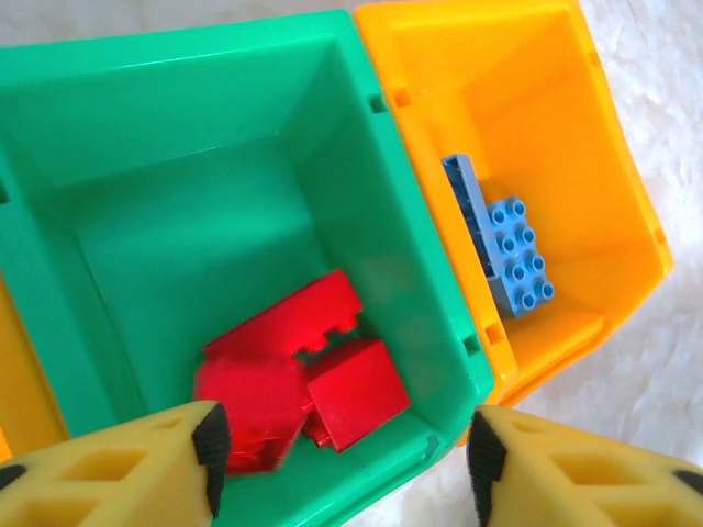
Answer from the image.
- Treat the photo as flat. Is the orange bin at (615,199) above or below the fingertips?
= above
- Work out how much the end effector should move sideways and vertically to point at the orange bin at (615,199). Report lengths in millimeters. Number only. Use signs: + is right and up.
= (+129, +11)
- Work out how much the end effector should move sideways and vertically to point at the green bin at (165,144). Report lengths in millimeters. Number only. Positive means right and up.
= (-74, +40)
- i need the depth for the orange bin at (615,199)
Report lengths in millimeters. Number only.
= 206
